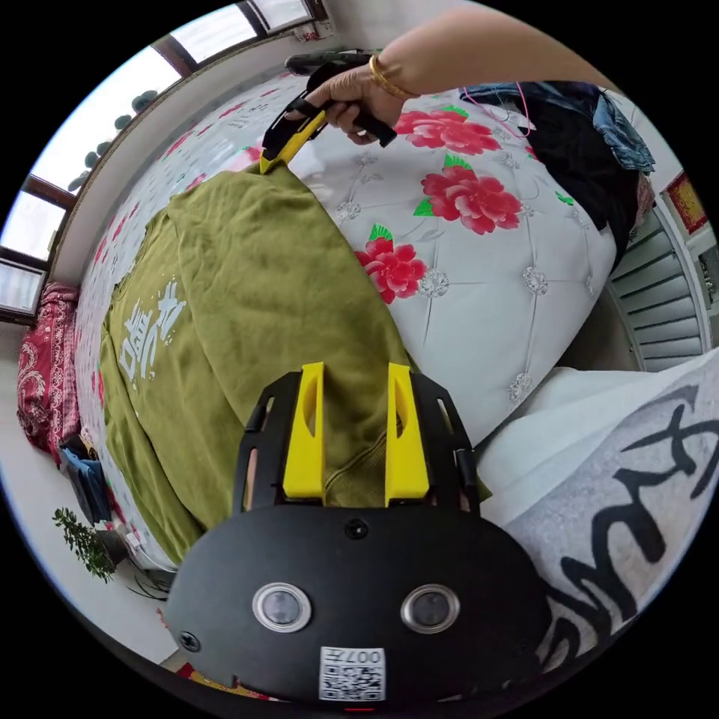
Seen from the camera, the surface at (174, 338) lies at a depth of 0.207 m.
As for the surface at (183, 409) and the surface at (478, 283), the farther away is the surface at (183, 409).
The photo places the surface at (294, 321) at a depth of 0.178 m.
The surface at (474, 283) is at a depth of 0.176 m.
